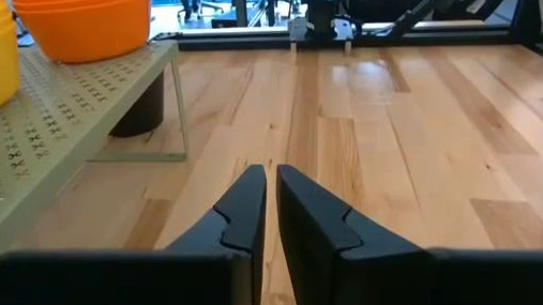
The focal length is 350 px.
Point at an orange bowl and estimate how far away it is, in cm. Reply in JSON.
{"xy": [81, 34], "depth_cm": 28.2}
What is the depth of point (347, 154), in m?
0.39
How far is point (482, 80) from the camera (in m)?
0.53
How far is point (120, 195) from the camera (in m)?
0.36
